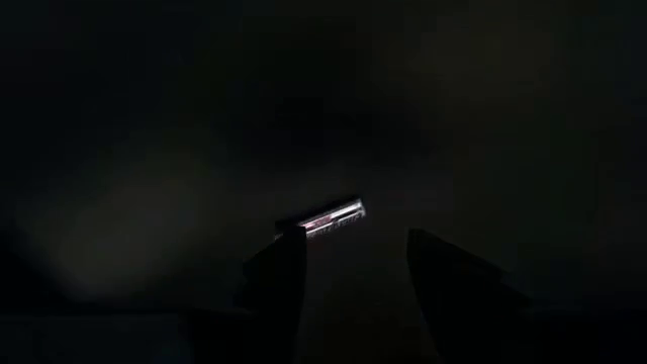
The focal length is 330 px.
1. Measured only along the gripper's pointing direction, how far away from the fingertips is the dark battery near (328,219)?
0.050 m
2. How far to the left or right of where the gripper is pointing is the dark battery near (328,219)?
0.009 m left
